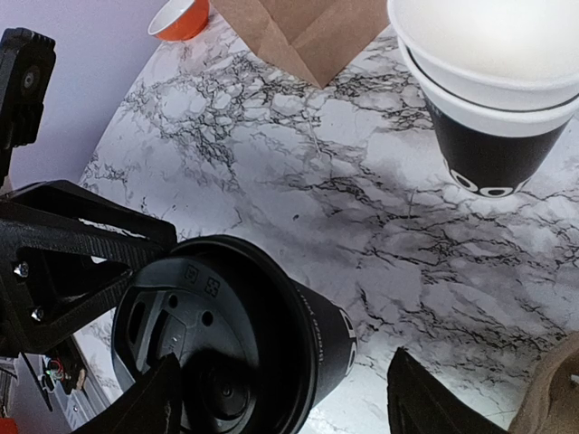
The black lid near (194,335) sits 100 millimeters from the camera.
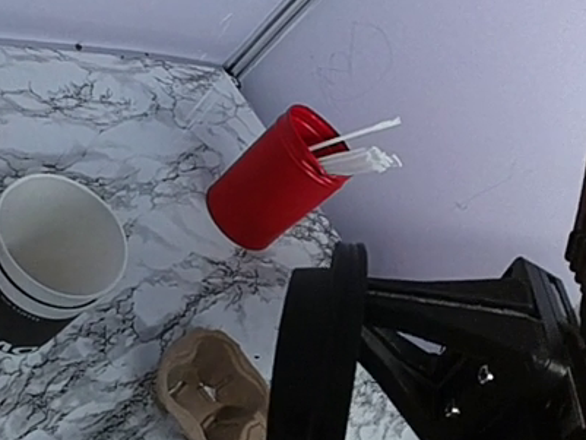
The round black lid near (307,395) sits 134 millimeters from the camera.
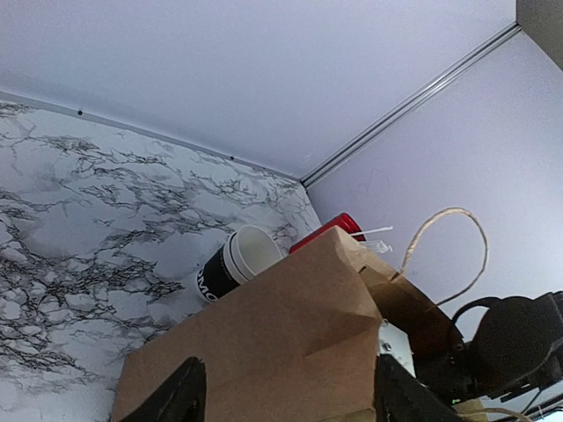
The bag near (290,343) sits 156 millimeters from the camera.
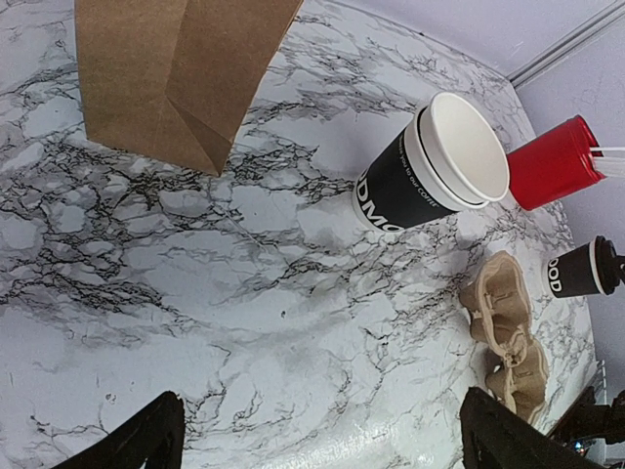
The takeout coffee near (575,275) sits 387 millimeters from the camera.
